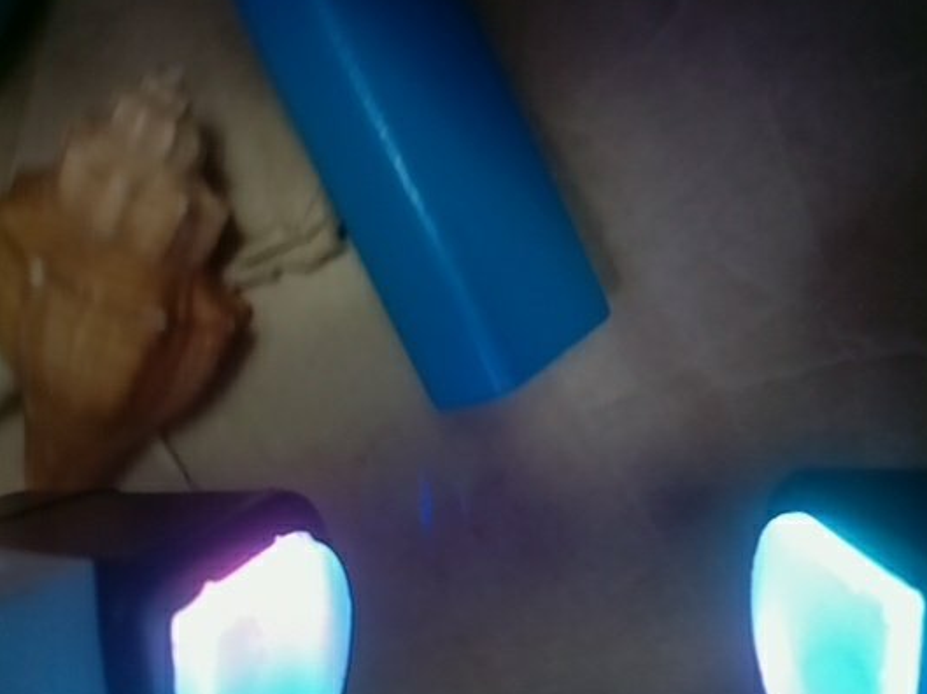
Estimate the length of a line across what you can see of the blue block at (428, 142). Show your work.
Actual size ~ 2.9 cm
Opposite edges: (329, 192), (514, 100)
Size in the image = sqrt((514 - 329)**2 + (192 - 100)**2) = 207 px
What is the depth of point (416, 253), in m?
0.071
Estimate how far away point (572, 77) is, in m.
0.083
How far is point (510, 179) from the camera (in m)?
0.078
